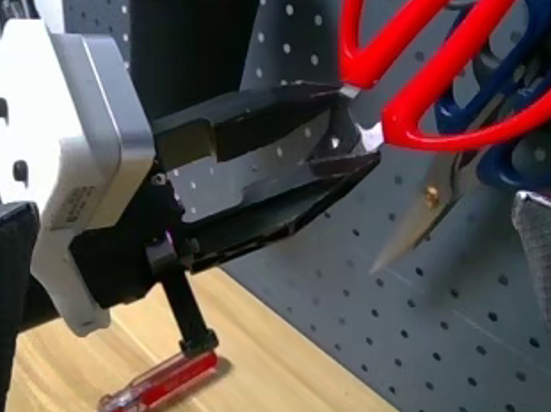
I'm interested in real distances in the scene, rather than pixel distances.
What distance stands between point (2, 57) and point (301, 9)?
25.9cm

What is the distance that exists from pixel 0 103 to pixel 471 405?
1.139 feet

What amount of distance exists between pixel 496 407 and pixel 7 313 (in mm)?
384

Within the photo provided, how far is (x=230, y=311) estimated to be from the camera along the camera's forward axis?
0.548m

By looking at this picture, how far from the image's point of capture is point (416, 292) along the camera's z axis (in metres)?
0.437

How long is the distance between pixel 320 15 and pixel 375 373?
0.244 m

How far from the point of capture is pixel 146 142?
0.176 meters

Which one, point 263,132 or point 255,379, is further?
point 255,379

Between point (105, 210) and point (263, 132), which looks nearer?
point (105, 210)

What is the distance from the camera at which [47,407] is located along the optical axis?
455 mm

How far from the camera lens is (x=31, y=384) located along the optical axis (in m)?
0.469

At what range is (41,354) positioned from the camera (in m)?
0.492

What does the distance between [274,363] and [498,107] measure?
0.277 meters

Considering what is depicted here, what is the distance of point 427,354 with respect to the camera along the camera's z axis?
0.447 meters

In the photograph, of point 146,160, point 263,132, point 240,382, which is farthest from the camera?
point 240,382

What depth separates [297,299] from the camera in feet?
1.740

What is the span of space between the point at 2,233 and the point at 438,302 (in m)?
0.366

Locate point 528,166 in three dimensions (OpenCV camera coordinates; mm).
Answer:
(113, -18, 325)

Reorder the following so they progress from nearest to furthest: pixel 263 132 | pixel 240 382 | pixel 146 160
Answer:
1. pixel 146 160
2. pixel 263 132
3. pixel 240 382

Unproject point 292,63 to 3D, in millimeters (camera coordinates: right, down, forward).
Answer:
(10, -89, 436)

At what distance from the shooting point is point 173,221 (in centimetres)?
23.9

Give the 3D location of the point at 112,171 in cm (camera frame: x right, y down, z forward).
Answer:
(-4.1, -0.9, 17.3)
